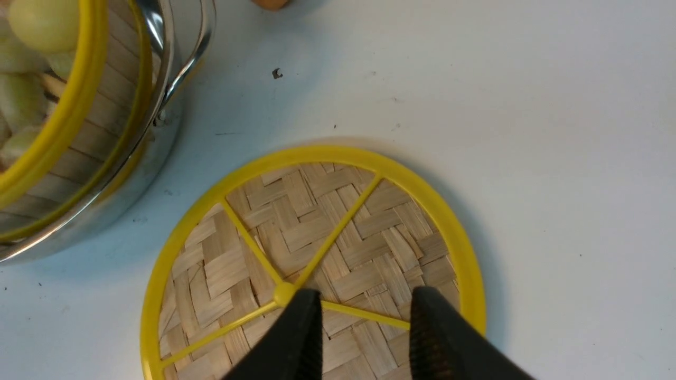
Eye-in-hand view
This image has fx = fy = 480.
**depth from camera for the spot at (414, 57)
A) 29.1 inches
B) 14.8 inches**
B)

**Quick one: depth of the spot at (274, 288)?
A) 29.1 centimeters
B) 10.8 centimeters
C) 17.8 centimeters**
A)

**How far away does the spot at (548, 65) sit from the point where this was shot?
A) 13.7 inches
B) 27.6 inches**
A)

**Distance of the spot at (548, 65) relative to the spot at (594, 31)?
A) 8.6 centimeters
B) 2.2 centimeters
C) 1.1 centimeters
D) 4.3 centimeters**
D)

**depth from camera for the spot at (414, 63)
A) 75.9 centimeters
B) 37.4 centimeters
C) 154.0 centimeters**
B)

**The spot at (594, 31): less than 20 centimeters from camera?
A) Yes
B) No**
B)

